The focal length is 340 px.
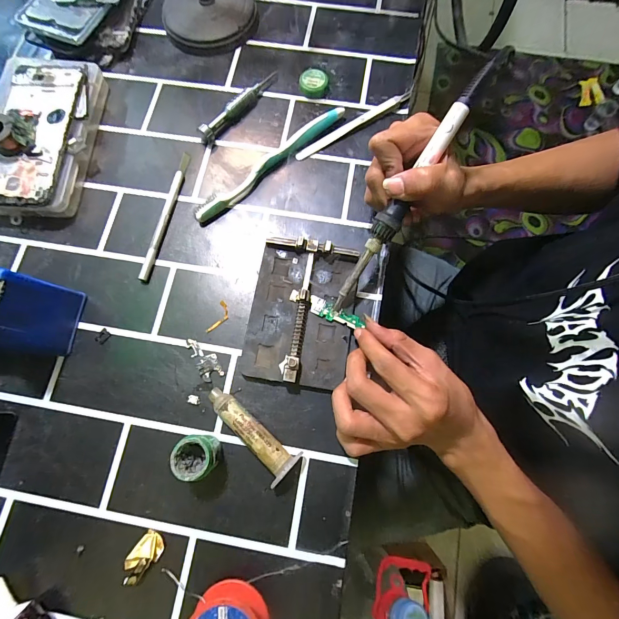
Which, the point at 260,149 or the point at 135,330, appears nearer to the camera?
the point at 135,330

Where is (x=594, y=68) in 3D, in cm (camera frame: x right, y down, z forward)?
(114.3, -96.6, 135.5)

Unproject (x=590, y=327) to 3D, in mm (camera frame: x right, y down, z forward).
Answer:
(195, 13, 234)

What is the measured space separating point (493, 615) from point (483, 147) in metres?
1.445

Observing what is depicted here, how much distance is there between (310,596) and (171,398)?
0.597ft

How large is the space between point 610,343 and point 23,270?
48.6 cm

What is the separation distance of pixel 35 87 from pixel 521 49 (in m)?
1.782

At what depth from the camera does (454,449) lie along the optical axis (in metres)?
0.283

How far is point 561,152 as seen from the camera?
0.350 meters

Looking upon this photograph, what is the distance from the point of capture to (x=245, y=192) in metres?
0.332

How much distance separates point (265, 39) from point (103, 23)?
7.21 inches

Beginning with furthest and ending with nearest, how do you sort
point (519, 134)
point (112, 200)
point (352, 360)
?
point (519, 134) > point (112, 200) > point (352, 360)

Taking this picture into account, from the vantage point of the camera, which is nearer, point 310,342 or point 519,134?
point 310,342

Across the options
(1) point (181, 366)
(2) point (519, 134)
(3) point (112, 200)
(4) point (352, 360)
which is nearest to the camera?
(4) point (352, 360)

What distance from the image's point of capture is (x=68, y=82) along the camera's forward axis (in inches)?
13.25

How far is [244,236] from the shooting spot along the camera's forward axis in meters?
0.321

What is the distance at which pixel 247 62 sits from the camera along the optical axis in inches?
15.31

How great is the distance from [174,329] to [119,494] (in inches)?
5.37

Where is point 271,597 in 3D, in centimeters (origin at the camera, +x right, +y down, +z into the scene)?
(-2.7, 20.8, 24.4)

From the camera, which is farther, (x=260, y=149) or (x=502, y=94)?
(x=502, y=94)

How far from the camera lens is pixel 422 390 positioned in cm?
23.8

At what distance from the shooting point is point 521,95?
1339mm

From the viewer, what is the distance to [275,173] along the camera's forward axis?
34.2 centimetres
